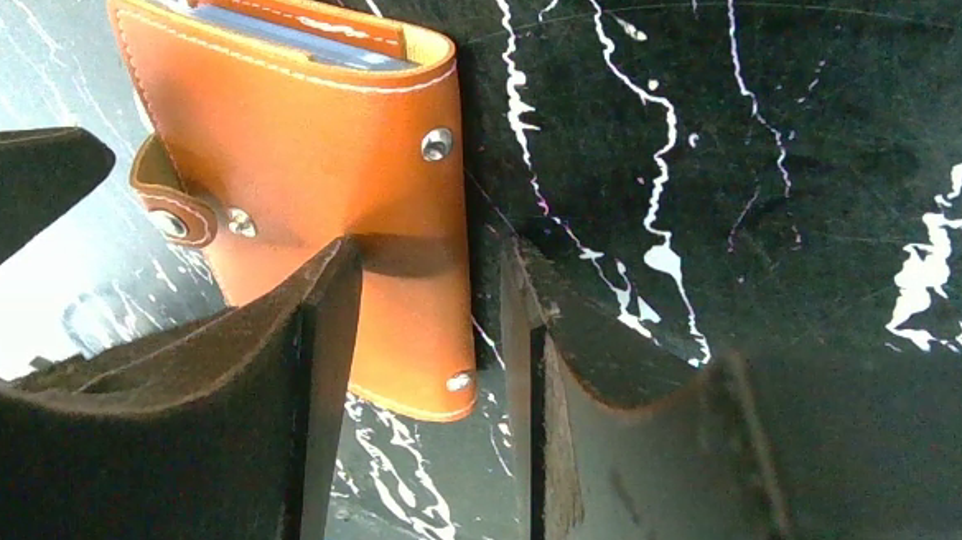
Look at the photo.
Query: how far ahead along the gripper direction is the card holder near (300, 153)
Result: 9 millimeters
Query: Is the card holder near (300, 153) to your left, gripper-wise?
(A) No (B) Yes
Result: B
